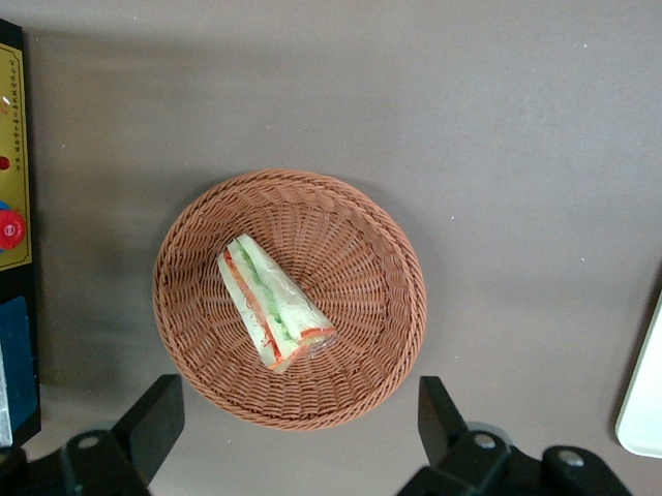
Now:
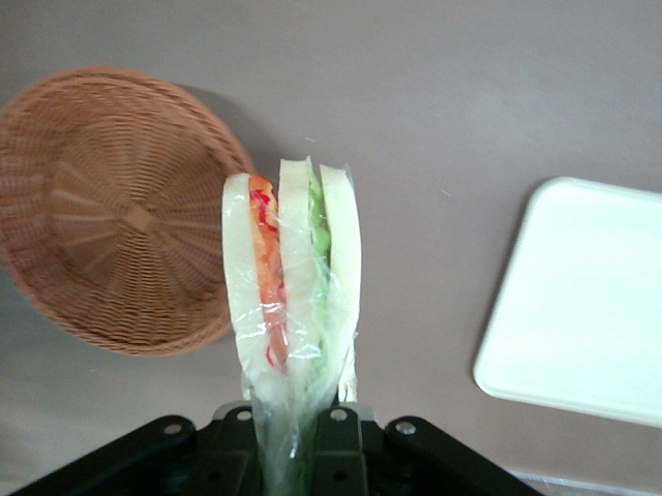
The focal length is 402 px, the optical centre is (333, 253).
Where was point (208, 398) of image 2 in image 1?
[341, 466]
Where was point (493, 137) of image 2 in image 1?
[631, 209]
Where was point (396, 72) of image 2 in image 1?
[537, 155]
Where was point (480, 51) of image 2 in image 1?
[618, 132]
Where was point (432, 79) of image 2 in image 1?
[571, 159]
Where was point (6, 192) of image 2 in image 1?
[175, 281]
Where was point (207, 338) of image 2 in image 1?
[361, 412]
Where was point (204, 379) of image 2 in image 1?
[338, 447]
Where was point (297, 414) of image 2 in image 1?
moved
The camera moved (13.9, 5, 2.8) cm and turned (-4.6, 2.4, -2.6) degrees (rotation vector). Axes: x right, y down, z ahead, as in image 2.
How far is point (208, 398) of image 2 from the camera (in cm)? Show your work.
In image 1: (341, 466)
Lens distortion: small
Corrected for the turn = (341, 466) rotated by (4.6, -2.4, 2.6) degrees = (316, 426)
Shift in x = 316 − 208 = 108 px
Pixels from centre = 316 − 333 = -17 px
Depth = (focal length × move right − pixels from centre × move ahead) ÷ shift = (402 × 13.9 − (-17) × 2.8) ÷ 108 = (5587.8 − (-47.6)) ÷ 108 = 5635.4 ÷ 108 = 52.2 cm
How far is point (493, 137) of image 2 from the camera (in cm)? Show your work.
In image 1: (631, 209)
Lens distortion: small
Corrected for the turn = (631, 209) rotated by (4.6, -2.4, 2.6) degrees = (611, 191)
Shift in x = 611 − 493 = 118 px
Pixels from centre = 611 − 333 = 278 px
Depth = (focal length × move right − pixels from centre × move ahead) ÷ shift = (402 × 13.9 − 278 × 2.8) ÷ 118 = (5587.8 − 778.4) ÷ 118 = 4809.4 ÷ 118 = 40.8 cm
